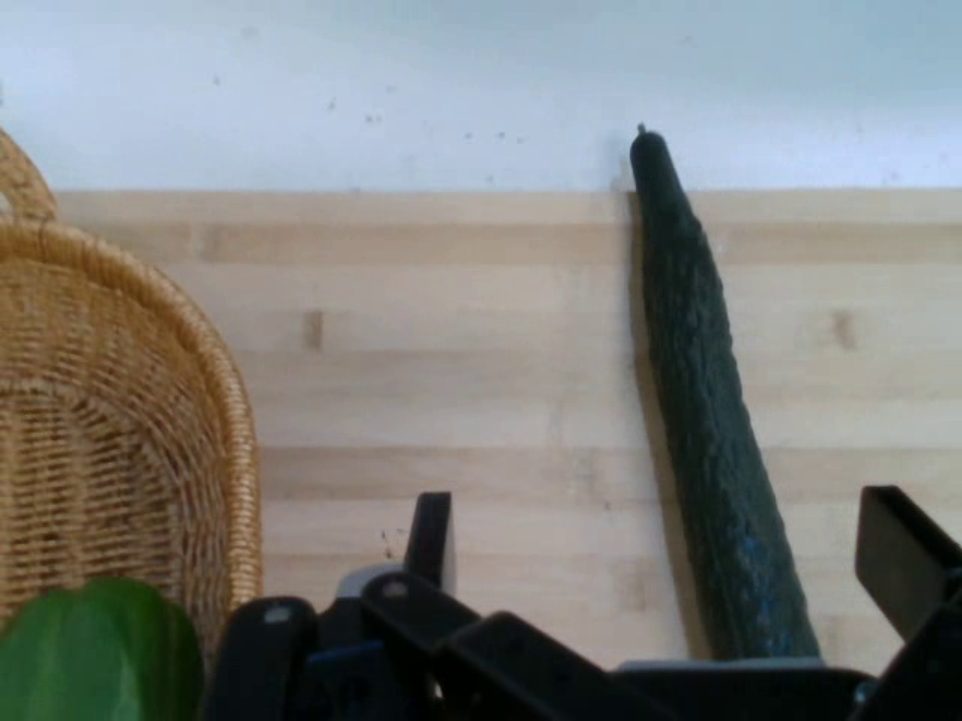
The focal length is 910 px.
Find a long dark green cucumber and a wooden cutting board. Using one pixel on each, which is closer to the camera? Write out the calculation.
Long dark green cucumber: at (705, 421), depth ≈ 38.6 cm
Wooden cutting board: at (451, 347), depth ≈ 43.3 cm
Comparison: 38.6 < 43.3
Answer: long dark green cucumber
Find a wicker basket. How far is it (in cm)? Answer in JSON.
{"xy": [121, 436], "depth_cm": 40.1}
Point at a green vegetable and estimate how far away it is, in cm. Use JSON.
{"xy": [98, 652], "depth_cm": 30.2}
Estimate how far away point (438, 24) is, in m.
0.534
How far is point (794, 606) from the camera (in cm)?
35.0
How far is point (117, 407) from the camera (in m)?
0.405
